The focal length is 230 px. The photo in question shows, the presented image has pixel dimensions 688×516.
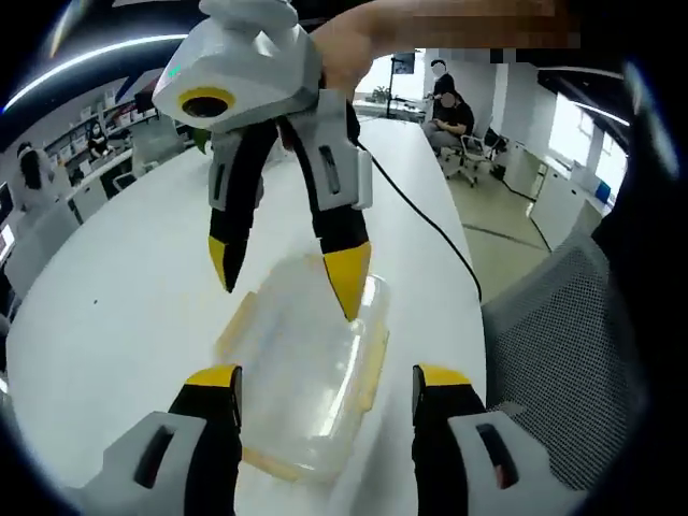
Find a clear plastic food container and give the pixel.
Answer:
[301, 371]

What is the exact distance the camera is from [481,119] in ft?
6.454

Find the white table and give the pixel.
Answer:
(108, 301)

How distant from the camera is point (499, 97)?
2.112 meters

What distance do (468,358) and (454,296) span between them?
9.0cm

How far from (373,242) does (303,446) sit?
28.8 cm

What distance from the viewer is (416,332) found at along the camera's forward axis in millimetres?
234

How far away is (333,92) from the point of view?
9.2 centimetres

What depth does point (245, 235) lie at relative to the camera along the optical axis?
6.77 inches

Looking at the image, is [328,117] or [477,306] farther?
[477,306]

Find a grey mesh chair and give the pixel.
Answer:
(570, 344)

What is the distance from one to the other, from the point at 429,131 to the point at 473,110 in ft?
2.323

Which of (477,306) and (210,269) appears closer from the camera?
(477,306)

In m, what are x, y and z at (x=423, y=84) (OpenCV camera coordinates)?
(1.494, -3.033, 2.834)

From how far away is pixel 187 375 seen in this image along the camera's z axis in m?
0.184

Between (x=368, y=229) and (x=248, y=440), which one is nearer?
(x=248, y=440)

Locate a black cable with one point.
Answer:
(434, 227)

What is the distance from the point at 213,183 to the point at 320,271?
184mm

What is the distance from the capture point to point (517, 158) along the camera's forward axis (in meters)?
2.159

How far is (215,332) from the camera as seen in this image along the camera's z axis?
0.743 ft

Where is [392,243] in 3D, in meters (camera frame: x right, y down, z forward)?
(0.088, -0.026, 0.345)
